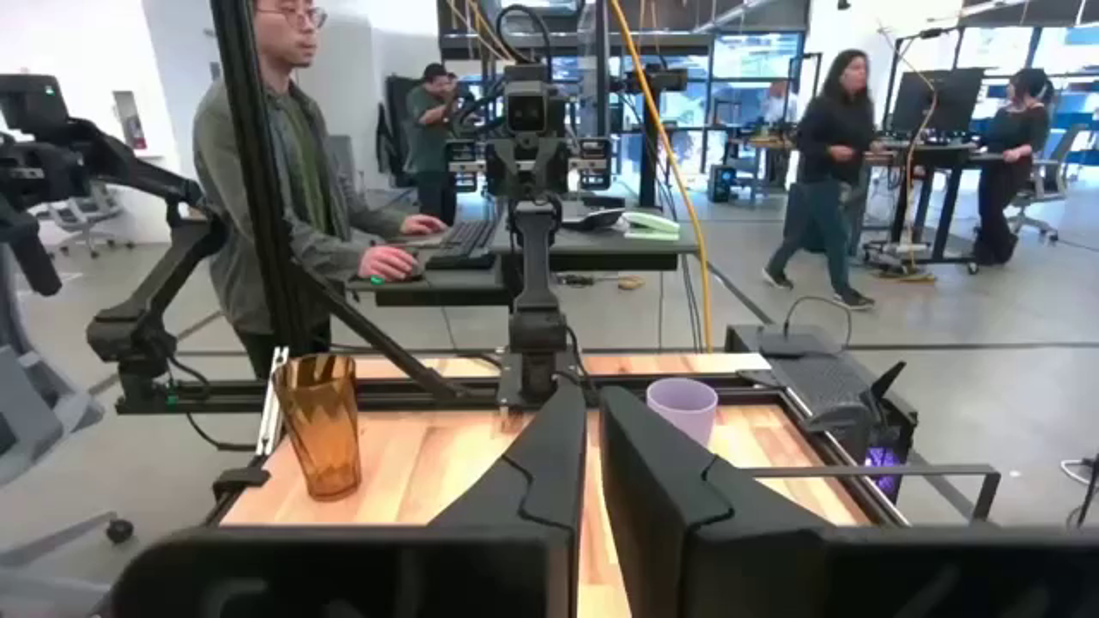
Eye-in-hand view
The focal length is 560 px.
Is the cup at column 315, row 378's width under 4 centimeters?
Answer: Nope
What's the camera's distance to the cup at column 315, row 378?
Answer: The camera is 64.5 centimeters from the cup at column 315, row 378.
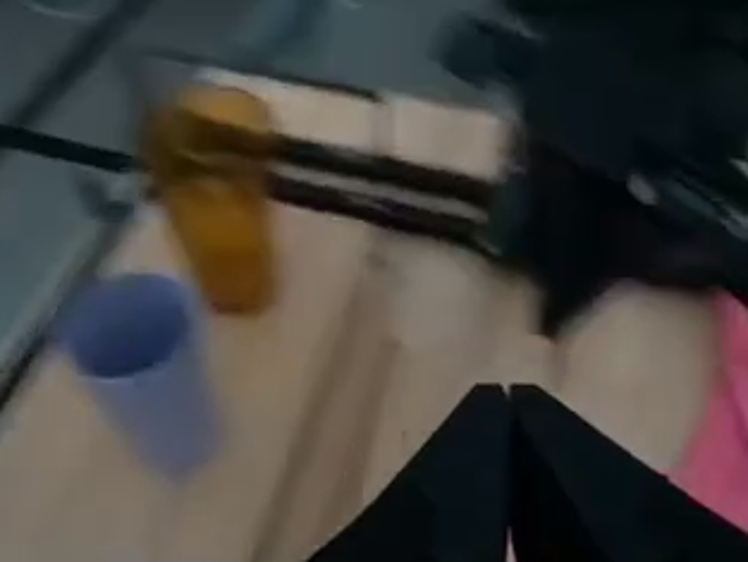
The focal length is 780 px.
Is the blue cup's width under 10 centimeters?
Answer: Yep
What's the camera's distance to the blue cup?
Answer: The camera is 46.6 centimeters from the blue cup.
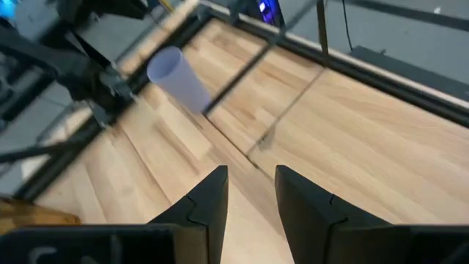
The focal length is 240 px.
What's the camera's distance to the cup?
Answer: The camera is 47.8 centimeters from the cup.
